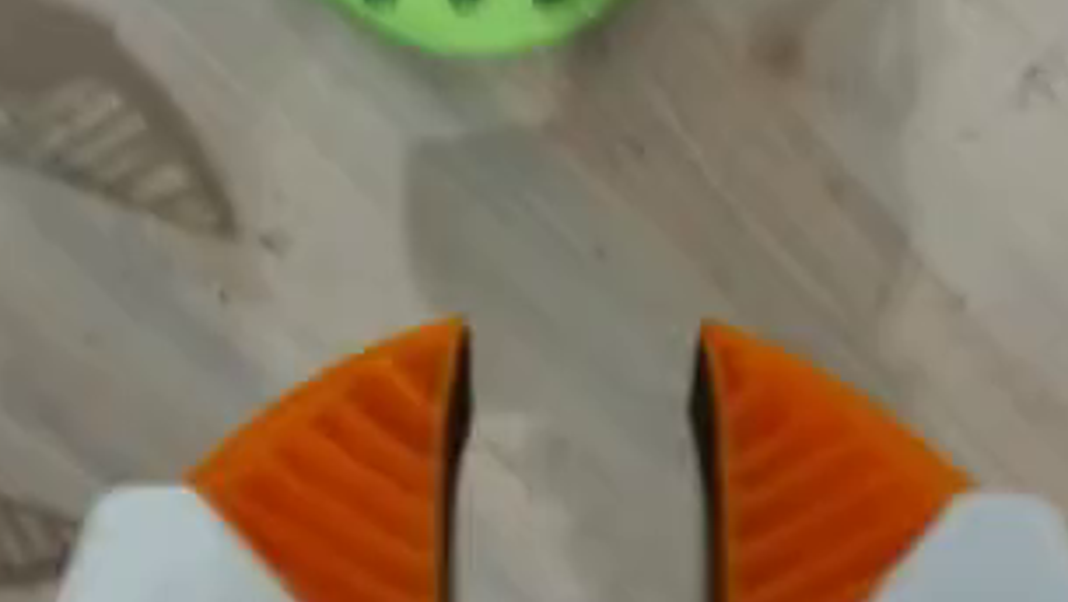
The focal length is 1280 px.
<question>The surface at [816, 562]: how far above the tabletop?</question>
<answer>Approx. 201 mm.</answer>
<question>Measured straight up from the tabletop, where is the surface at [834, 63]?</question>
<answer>Approx. 0 mm.</answer>
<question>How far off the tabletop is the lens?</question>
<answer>Approx. 306 mm.</answer>
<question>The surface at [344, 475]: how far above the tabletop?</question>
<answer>Approx. 185 mm.</answer>
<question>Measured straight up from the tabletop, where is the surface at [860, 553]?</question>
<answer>Approx. 200 mm.</answer>
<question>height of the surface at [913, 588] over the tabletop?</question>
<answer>Approx. 208 mm.</answer>
